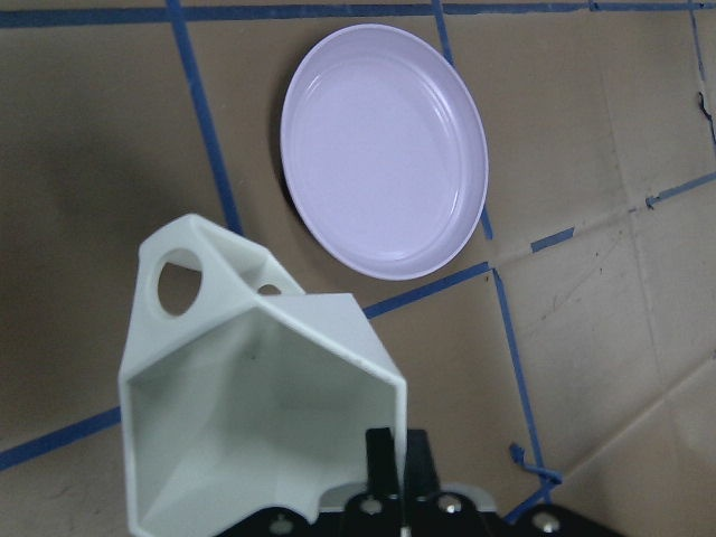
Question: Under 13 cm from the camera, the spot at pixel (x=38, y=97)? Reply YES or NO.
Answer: NO

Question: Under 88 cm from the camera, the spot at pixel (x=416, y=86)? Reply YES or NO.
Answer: YES

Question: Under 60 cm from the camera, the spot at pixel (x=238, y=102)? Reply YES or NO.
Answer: YES

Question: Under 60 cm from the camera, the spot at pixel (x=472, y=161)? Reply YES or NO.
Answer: YES

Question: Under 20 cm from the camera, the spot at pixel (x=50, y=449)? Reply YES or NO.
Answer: NO

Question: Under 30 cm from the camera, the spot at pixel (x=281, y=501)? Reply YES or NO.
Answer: YES

